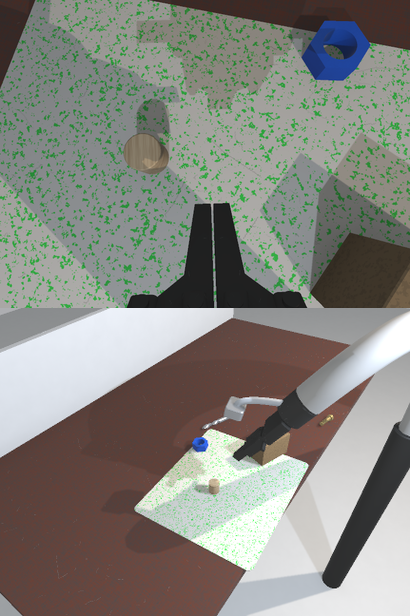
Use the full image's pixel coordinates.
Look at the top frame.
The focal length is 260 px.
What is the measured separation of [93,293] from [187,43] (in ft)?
0.694

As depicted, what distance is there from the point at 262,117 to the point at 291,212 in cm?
7.7

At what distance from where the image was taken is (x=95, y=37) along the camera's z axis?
0.225 meters

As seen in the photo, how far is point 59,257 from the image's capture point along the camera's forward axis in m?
0.195

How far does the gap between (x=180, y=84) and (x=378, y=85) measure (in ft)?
0.527

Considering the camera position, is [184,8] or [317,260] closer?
[317,260]

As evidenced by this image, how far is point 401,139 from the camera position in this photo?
19.8 centimetres

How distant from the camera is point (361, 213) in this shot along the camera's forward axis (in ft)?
0.624

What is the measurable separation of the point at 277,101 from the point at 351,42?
7.0 cm

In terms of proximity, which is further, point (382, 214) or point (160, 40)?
point (160, 40)

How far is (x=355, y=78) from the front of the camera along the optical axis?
0.208 metres

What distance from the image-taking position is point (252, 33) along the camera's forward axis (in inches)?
8.62

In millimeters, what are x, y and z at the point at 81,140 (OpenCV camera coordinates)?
(-102, -11, 210)

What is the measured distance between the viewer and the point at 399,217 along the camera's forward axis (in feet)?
0.618

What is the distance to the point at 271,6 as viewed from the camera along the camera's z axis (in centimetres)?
22.4

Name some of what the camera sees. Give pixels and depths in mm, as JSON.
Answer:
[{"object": "nut", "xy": [341, 40], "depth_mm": 204}, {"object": "cylinder", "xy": [146, 154], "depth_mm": 173}]

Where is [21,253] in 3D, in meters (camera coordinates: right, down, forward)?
(-0.142, 0.077, 0.197)
